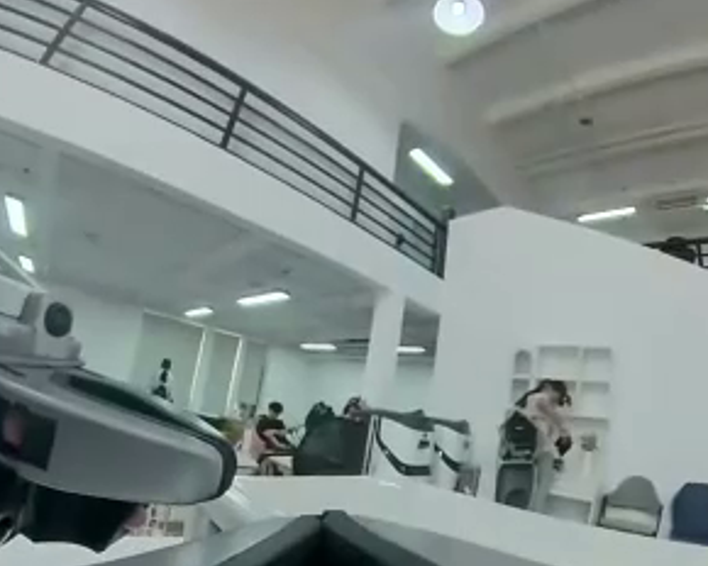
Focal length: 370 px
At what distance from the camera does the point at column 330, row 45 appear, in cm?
Its depth is about 393.4 centimetres.
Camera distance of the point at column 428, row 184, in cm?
Approximately 587.9 centimetres.
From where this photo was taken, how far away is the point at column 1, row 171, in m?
The depth is 2.484 metres.
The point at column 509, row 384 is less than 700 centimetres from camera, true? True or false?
True
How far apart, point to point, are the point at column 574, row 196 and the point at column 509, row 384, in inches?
I'd say 216.3 inches.
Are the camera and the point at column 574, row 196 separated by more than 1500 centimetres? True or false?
False
